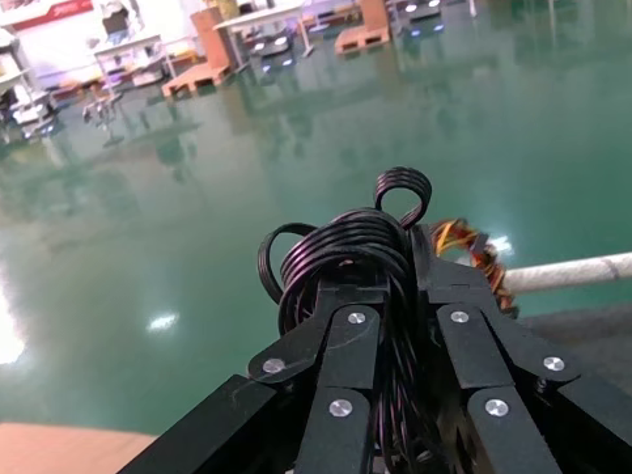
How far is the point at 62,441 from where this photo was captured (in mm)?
655

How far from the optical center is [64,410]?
212.7cm

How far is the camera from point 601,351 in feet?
1.932

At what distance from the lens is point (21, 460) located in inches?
24.70

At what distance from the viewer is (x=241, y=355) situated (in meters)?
2.146

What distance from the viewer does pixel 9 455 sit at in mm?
646

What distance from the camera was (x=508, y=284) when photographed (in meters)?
0.627

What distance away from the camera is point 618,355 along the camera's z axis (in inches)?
22.74
